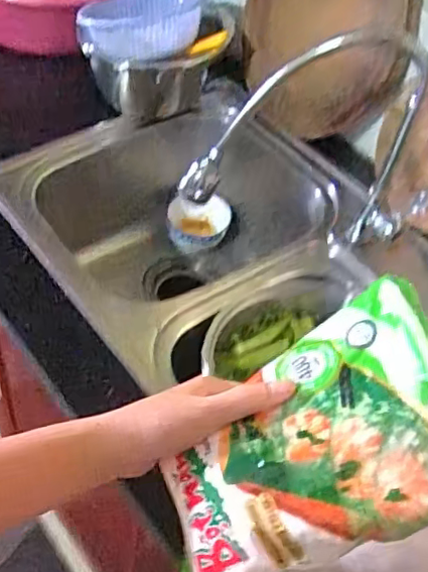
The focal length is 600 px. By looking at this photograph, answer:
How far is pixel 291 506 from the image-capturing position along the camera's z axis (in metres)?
0.339

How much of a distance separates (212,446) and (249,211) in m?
0.788

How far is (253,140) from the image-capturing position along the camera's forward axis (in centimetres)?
105.0

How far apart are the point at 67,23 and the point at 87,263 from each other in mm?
377

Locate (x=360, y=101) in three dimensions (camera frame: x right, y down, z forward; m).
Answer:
(0.186, -0.233, 0.962)

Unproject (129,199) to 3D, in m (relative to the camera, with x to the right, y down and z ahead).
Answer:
(-0.155, -0.142, 1.117)

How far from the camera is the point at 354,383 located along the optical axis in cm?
38.6

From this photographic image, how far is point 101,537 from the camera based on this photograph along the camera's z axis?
1.282 metres

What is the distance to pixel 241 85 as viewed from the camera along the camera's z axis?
110.2cm

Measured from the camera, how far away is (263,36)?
3.427 feet

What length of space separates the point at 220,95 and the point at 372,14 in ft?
0.858

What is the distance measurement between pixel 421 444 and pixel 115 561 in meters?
1.113

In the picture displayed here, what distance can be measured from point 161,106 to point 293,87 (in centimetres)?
19.7

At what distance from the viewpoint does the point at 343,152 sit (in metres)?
1.032

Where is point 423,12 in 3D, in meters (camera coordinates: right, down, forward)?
(0.241, -0.312, 0.904)

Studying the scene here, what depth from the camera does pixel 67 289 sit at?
0.796 metres

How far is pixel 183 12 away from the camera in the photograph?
3.120 feet

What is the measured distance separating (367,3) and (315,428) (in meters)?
0.712
